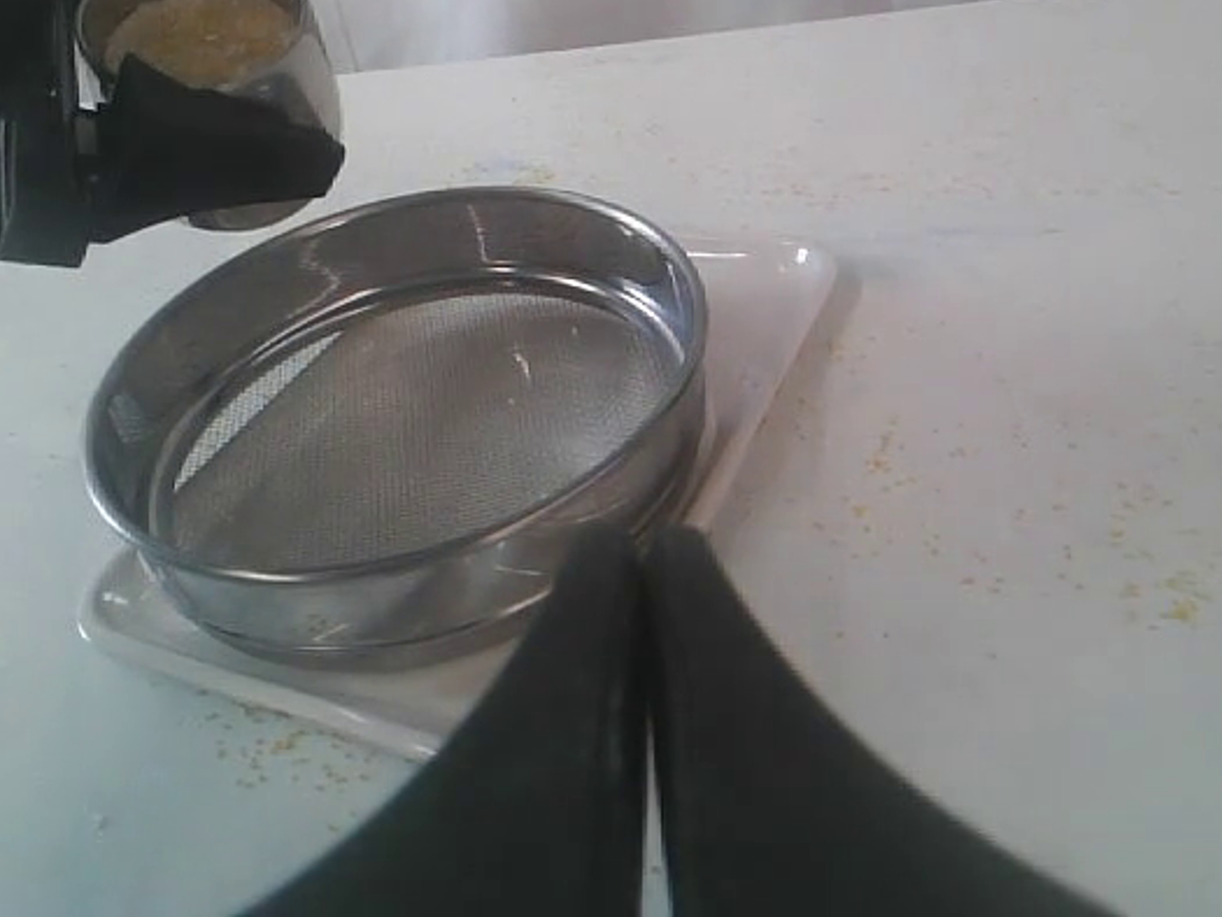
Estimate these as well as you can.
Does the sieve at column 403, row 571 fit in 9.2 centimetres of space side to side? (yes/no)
No
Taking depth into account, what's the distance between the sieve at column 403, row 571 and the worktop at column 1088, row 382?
A string stretched from the sieve at column 403, row 571 to the worktop at column 1088, row 382 would measure 9.2 inches.
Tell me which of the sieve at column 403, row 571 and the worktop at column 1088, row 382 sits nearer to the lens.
In the comparison between the sieve at column 403, row 571 and the worktop at column 1088, row 382, the closer to the camera is the sieve.
